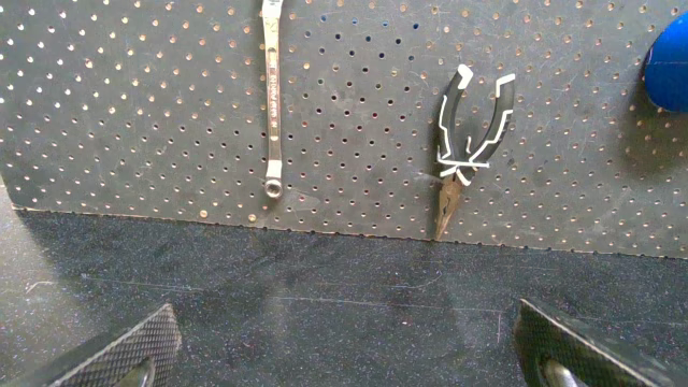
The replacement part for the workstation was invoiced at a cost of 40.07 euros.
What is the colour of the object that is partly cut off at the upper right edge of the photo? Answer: Bright blue
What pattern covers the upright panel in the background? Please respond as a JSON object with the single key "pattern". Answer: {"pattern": "rows of small round holes"}
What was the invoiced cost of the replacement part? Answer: The replacement part was invoiced at 40.07 euros.
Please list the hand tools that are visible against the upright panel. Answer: A wrench and a pair of pliers with dark handles are visible against the panel.
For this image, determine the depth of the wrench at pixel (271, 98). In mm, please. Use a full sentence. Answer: From the lens, the wrench at pixel (271, 98) is about 308 millimetres away.
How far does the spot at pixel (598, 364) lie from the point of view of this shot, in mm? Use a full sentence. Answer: The picture puts the spot at pixel (598, 364) at a depth of 66 millimetres.
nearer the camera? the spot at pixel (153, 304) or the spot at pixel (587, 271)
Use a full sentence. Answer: Comparing how far the spot at pixel (153, 304) and the spot at pixel (587, 271) are from the camera, the nearer is the spot at pixel (153, 304).
